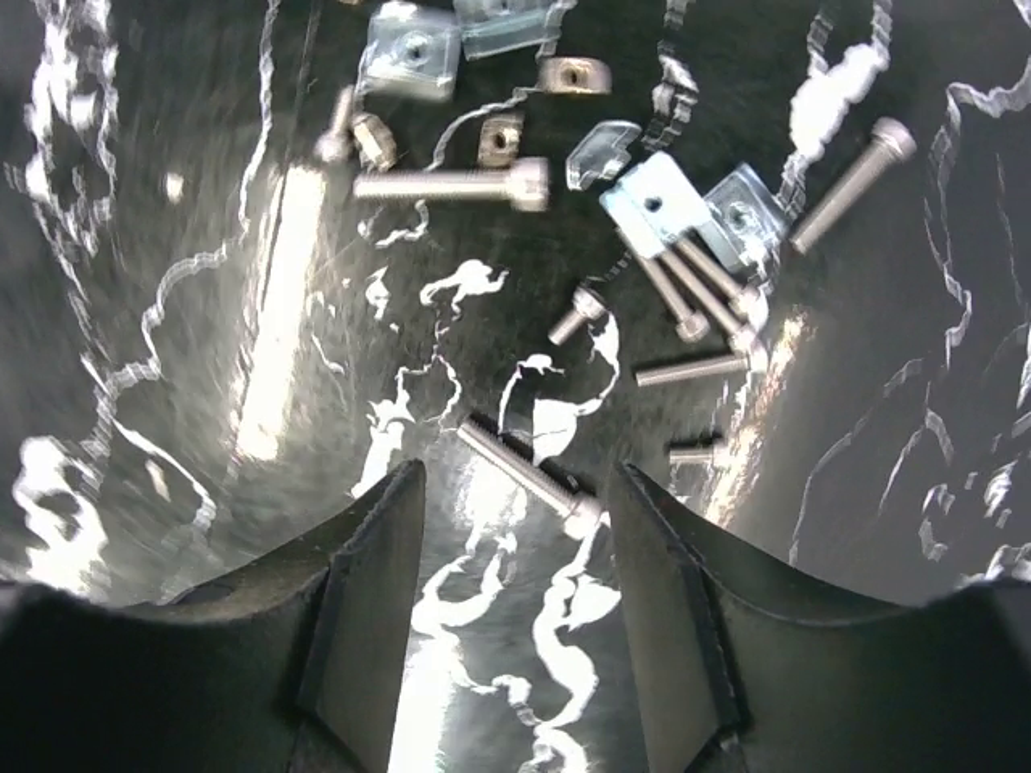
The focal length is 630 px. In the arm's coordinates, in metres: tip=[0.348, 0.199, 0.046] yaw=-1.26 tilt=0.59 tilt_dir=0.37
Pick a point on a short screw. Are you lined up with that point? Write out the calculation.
Short screw: pixel (588, 306)
Where the gripper would land: (521, 424)
Offset right in the picture ≈ 0.019 m
Offset up in the picture ≈ 0.036 m
Picture right, in the arm's axes = (cos(yaw), sin(yaw)) = (cos(-1.26), sin(-1.26)) = (0.306, -0.952)
Picture up, in the arm's axes = (-sin(yaw), cos(yaw)) = (0.952, 0.306)
Move = offset right × picture right + offset up × picture up = 0.019 × (0.306, -0.952) + 0.036 × (0.952, 0.306) = (0.040, -0.007) m
Target = tip + move = (0.348, 0.199) + (0.040, -0.007) = (0.388, 0.192) m
Length of the move = √(0.040² + (-0.007)²) = 0.041 m
Lined up (within 0.02 m)? 0.041 ≥ 0.02, so no
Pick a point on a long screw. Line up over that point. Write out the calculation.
Long screw: pixel (567, 503)
Where the gripper would land: (521, 424)
Offset right in the picture ≈ 0.014 m
Offset up in the picture ≈ -0.025 m
Picture right, in the arm's axes = (cos(yaw), sin(yaw)) = (cos(-1.26), sin(-1.26)) = (0.306, -0.952)
Picture up, in the arm's axes = (-sin(yaw), cos(yaw)) = (0.952, 0.306)
Move = offset right × picture right + offset up × picture up = 0.014 × (0.306, -0.952) + (-0.025) × (0.952, 0.306) = (-0.020, -0.021) m
Target = tip + move = (0.348, 0.199) + (-0.020, -0.021) = (0.328, 0.178) m
Length of the move = √((-0.020)² + (-0.021)²) = 0.029 m
Lined up before the move (within 0.02 m)? 0.029 ≥ 0.02, so no
